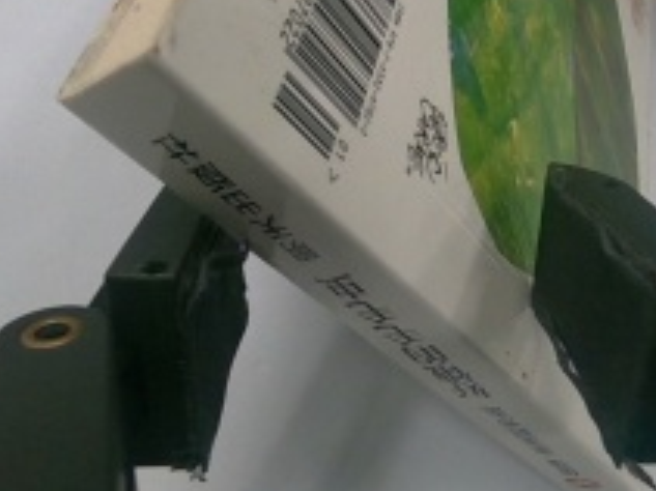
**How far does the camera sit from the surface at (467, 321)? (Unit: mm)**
Around 93 mm

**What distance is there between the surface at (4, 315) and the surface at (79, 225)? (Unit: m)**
Around 0.027 m

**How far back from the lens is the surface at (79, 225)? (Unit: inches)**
Around 6.6 in

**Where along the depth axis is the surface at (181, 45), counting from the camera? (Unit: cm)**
Around 6.6 cm

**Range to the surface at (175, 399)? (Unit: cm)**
Around 8.0 cm

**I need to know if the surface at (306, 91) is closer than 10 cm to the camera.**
Yes

